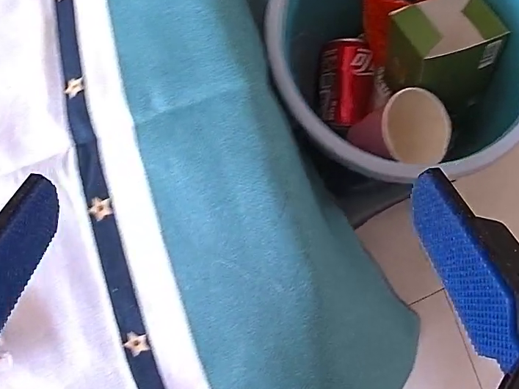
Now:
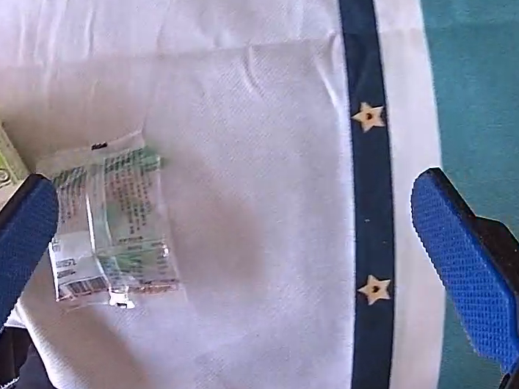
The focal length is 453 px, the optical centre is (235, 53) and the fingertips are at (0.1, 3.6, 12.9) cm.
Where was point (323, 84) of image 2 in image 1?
[66, 189]
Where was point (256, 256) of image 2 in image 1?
[52, 326]
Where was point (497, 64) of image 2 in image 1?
[196, 141]
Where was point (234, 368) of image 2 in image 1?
out of view
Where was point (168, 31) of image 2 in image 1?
out of view
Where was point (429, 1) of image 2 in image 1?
[134, 101]
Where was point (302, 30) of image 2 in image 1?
[49, 148]
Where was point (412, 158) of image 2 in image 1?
[138, 236]
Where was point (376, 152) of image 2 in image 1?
[110, 236]
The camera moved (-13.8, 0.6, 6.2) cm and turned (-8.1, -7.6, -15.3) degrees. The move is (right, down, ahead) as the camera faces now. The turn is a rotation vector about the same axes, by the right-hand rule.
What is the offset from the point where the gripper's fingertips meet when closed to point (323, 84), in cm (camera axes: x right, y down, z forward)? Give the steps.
Match in image 1: (66, 189)
Lens distortion: too large to triangulate
Estimated depth: about 24.1 cm
Right of the camera = (x - centre x) * depth / focal length = (323 - 235) * 24.1 / 453 = 4.7 cm
Down from the camera = (y - centre y) * depth / focal length = (84 - 53) * 24.1 / 453 = 1.6 cm
From the fingertips = (right, down, depth) - fingertips = (4.7, 1.6, 24.1) - (0.1, 3.6, 12.9) = (4.6, -2.0, 11.2) cm
If I closed now, would that point be between the fingertips? no
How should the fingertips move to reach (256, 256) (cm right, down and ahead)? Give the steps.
Match in image 1: (52, 326)
Lens distortion: too large to triangulate
Estimated depth: about 22.0 cm
Right of the camera: about 1.1 cm
Down from the camera: about 10.6 cm
From the fingertips = (right, down, depth) - fingertips = (1.1, 10.6, 22.0) - (0.1, 3.6, 12.9) = (1.0, 7.0, 9.1) cm
If I closed now, would that point be between the fingertips? no
